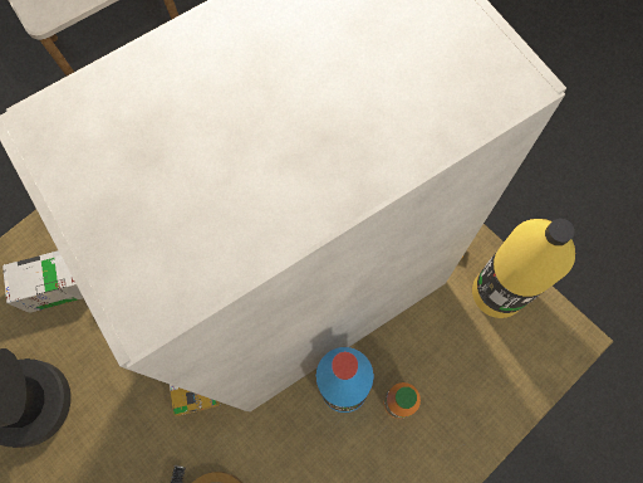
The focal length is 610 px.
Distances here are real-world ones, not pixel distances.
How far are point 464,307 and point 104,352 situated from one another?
23.74 inches

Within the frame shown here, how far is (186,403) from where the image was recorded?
957mm

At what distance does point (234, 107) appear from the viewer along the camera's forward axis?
0.482 meters

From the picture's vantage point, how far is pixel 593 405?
5.891 ft

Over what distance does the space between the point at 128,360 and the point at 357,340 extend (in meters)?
0.607

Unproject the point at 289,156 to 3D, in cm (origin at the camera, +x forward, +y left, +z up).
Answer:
(46.7, 2.5, 6.5)

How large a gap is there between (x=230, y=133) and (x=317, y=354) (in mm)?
467

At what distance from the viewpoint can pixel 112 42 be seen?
2.258 metres

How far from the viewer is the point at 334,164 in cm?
46.4

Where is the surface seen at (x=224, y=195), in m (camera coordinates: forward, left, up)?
(0.459, 0.073, 0.035)

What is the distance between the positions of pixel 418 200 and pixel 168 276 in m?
0.204

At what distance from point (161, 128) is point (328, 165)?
13.5cm

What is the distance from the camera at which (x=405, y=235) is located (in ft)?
1.858

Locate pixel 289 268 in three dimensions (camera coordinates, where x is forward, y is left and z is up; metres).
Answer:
(0.443, 0.023, -0.020)

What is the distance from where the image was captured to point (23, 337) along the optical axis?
1.026 metres

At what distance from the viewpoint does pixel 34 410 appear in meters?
0.931

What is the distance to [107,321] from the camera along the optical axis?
1.413 ft
